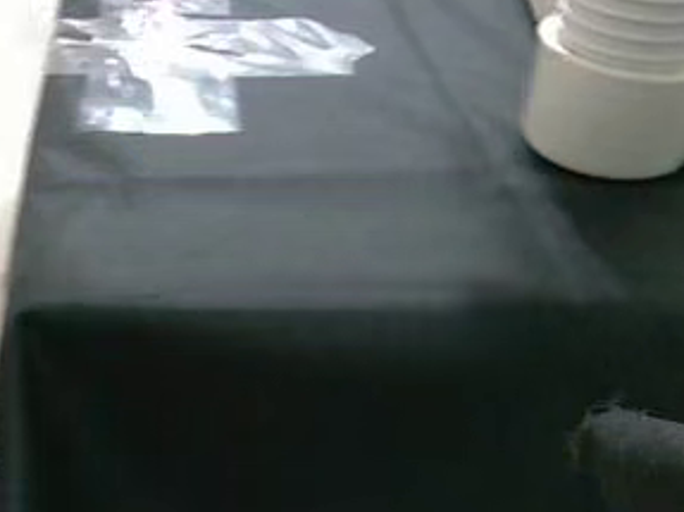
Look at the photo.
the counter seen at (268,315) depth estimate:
229mm
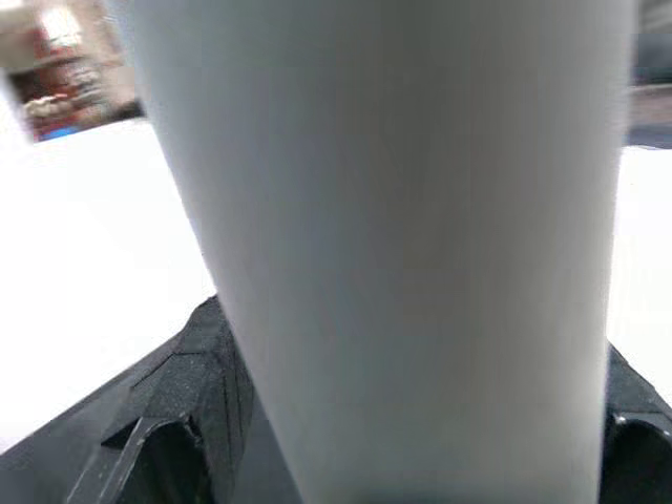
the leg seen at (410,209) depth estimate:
43mm
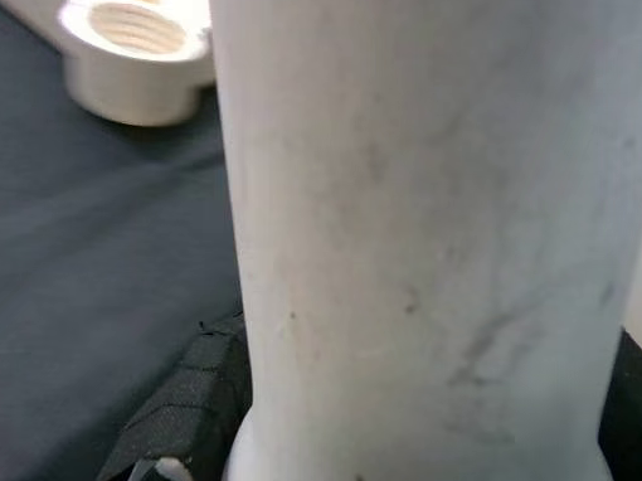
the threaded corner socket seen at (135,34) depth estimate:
252mm
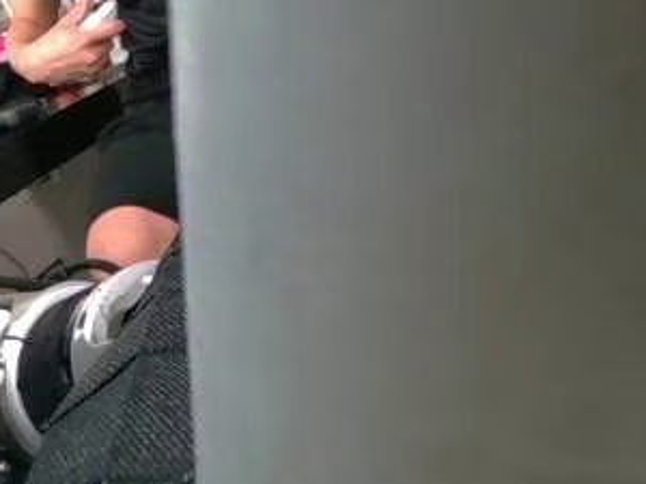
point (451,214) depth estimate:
46mm
